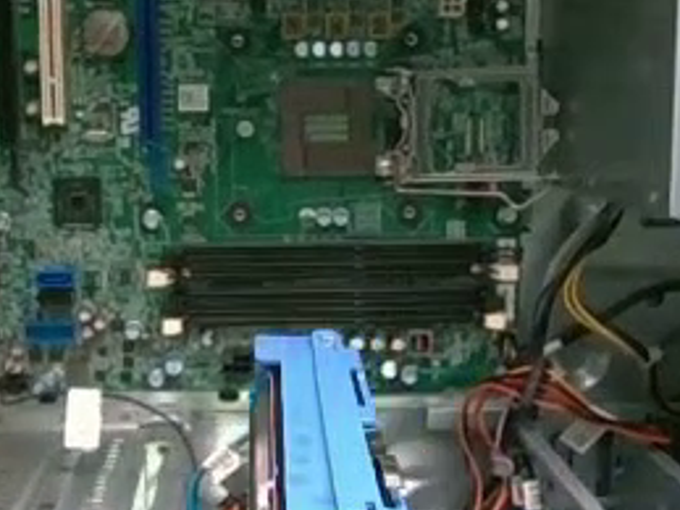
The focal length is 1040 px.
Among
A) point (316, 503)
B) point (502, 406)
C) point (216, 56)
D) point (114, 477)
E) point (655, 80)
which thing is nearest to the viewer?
point (316, 503)

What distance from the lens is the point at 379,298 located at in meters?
0.463

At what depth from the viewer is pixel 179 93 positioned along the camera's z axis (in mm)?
447

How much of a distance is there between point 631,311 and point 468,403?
0.293 ft

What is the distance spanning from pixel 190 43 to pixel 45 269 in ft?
0.385

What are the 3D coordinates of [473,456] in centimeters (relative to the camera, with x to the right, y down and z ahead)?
(5.9, 9.1, 47.5)

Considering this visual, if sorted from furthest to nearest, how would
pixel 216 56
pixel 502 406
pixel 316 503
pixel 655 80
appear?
1. pixel 502 406
2. pixel 216 56
3. pixel 655 80
4. pixel 316 503

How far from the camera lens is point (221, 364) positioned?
46.5cm

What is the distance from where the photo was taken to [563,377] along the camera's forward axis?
0.483 metres

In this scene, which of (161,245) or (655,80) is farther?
(161,245)

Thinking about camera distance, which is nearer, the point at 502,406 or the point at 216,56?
the point at 216,56

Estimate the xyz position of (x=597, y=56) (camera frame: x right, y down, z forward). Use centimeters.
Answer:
(9.4, -7.3, 39.2)

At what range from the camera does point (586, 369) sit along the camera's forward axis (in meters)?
0.491

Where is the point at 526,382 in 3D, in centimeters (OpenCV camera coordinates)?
(7.7, 5.3, 44.2)

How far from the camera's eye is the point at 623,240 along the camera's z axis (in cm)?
48.3

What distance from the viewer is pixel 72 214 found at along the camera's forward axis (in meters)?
0.449

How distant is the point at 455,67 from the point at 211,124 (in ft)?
0.355

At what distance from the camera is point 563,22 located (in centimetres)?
43.1

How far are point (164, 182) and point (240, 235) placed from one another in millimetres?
41

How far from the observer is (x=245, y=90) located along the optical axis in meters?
0.449

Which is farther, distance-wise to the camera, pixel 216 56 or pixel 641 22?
pixel 216 56

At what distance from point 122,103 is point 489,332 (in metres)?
0.193

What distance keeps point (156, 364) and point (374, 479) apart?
0.986ft
